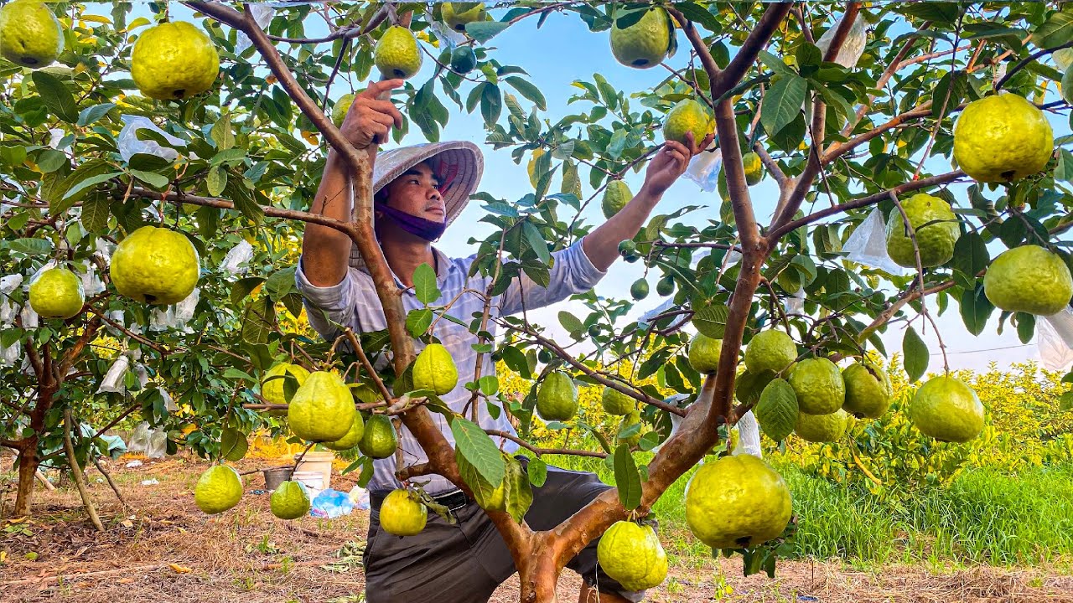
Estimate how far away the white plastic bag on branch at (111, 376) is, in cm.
304.1
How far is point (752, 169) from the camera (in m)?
1.66
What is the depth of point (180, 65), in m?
0.95
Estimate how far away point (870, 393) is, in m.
1.17
